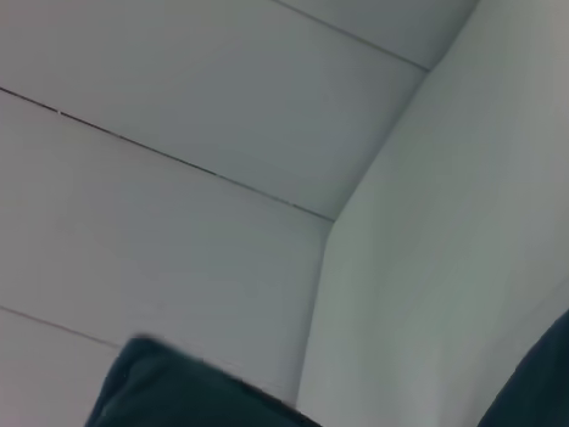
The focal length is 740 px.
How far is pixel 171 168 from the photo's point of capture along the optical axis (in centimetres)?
133.8

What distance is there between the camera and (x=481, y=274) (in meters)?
0.642

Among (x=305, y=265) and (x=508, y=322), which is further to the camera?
(x=305, y=265)

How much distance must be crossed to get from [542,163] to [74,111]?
3.010 feet

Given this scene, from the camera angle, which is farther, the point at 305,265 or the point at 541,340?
the point at 305,265

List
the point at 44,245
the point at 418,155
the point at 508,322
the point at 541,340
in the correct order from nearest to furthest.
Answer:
1. the point at 541,340
2. the point at 508,322
3. the point at 418,155
4. the point at 44,245

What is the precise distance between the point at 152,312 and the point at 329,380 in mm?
320

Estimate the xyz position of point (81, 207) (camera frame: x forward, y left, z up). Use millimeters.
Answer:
(1239, 332, 9)

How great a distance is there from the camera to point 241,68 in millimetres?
1179

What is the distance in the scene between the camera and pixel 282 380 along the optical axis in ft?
3.812

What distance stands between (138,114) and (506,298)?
0.865 m

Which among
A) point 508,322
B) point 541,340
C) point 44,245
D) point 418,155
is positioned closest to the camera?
point 541,340

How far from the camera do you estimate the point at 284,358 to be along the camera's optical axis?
1.188 meters

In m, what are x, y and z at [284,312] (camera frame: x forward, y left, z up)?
(1.242, 0.000, -0.167)

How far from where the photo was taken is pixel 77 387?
1.062 m

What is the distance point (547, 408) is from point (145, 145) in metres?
1.014

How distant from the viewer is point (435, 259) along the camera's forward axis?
0.774m

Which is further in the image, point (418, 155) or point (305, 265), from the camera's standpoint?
point (305, 265)

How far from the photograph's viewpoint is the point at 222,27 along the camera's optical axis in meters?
1.131

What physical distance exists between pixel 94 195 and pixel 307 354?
0.444 m

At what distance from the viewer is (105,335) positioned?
1.121 metres

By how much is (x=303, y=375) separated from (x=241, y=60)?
50.7 centimetres

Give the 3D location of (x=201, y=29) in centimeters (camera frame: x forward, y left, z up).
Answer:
(114.4, 12.4, 27.8)
